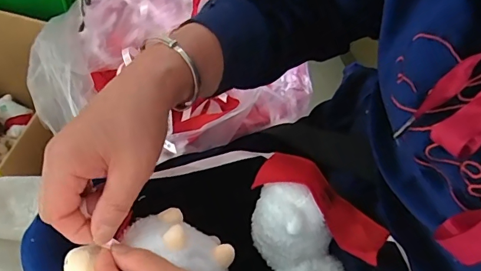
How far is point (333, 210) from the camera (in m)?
0.321
